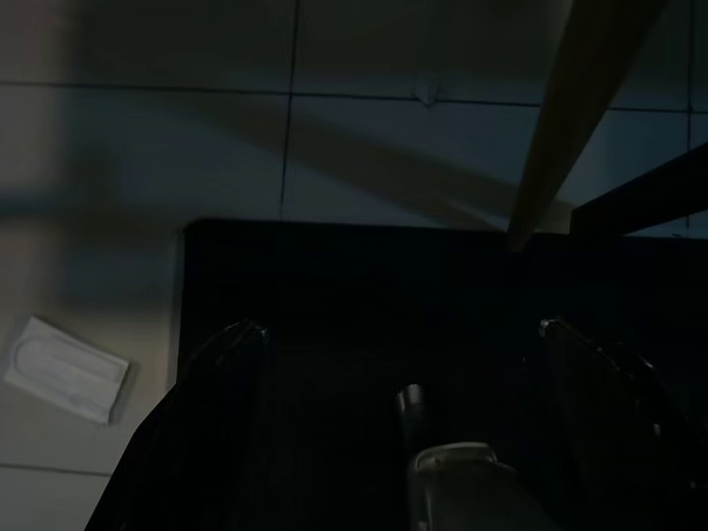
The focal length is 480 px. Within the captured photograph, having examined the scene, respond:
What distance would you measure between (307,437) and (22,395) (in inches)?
15.31

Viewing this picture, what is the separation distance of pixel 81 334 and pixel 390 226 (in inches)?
17.46

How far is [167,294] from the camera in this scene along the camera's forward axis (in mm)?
649

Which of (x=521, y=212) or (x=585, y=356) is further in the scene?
(x=521, y=212)

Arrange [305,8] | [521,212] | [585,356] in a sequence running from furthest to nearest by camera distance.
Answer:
[305,8]
[521,212]
[585,356]

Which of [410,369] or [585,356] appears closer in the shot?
[585,356]

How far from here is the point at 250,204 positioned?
662 mm

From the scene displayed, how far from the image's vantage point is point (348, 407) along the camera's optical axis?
0.621m

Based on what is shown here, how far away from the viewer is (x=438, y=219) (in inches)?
25.45

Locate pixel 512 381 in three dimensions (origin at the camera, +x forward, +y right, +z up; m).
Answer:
(0.618, 0.206, -0.150)

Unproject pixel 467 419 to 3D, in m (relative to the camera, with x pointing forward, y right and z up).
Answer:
(0.613, 0.147, -0.199)

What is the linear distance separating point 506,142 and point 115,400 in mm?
629

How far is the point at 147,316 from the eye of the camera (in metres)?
0.645

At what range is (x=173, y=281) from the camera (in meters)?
0.651

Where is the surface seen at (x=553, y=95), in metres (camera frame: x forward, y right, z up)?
(0.287, 0.120, 0.102)

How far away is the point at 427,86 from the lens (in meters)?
0.668

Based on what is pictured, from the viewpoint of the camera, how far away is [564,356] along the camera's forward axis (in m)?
0.099

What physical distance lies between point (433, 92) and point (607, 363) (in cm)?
64.2

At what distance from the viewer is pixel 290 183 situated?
0.663 meters

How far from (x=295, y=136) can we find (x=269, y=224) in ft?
0.425

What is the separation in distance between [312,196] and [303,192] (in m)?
0.015

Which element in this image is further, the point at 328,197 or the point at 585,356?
the point at 328,197

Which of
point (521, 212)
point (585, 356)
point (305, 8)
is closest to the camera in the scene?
point (585, 356)
